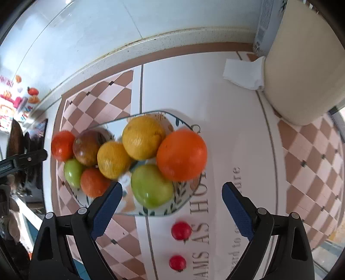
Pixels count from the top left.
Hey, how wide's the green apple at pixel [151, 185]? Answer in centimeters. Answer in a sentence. The green apple at pixel [151, 185] is roughly 5.9 cm across.
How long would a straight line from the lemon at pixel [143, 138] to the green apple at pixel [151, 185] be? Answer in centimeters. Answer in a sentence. Measured in 3D, the distance from the lemon at pixel [143, 138] to the green apple at pixel [151, 185] is 5.8 cm.
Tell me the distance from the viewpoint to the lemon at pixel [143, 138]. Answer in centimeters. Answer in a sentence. The depth of the lemon at pixel [143, 138] is 15.9 cm.
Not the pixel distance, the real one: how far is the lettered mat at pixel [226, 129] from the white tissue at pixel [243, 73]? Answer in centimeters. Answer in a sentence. The direct distance between the lettered mat at pixel [226, 129] and the white tissue at pixel [243, 73] works out to 12.4 cm.
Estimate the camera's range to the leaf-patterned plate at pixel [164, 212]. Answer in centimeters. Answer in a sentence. From where the picture was taken, the leaf-patterned plate at pixel [164, 212] is about 17.2 cm away.
